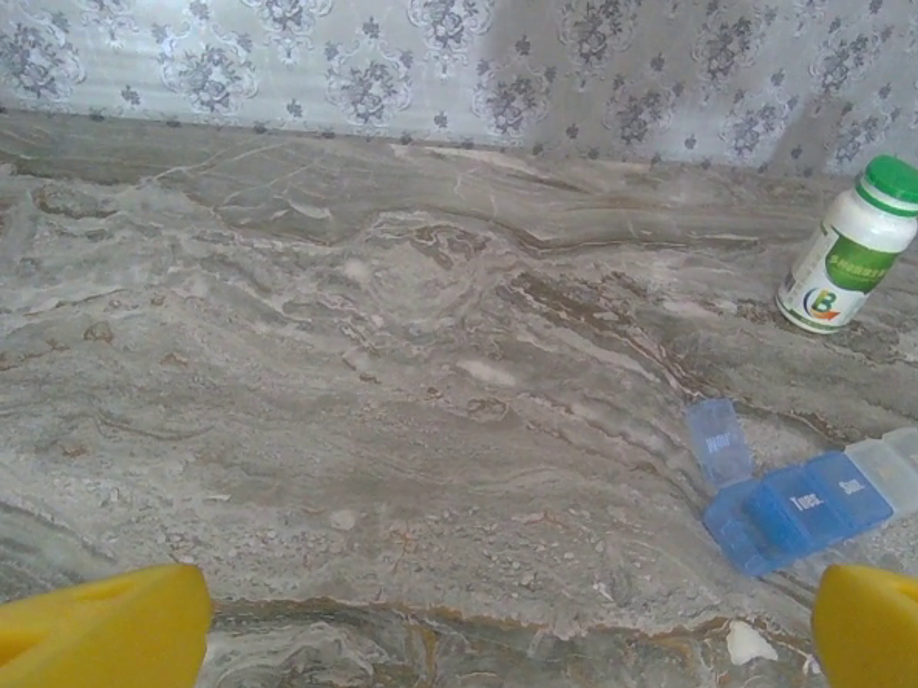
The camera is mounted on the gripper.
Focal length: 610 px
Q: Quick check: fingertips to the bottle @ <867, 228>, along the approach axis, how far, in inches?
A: Roughly 11.5 in.
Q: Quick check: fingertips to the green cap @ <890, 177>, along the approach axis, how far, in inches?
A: Roughly 11.7 in.
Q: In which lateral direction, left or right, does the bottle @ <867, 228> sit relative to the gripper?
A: Hmm, right.
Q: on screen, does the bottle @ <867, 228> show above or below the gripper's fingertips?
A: In the picture, the bottle @ <867, 228> is above the gripper's fingertips.
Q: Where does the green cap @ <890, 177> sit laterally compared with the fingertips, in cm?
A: Should be 22.1 cm right.
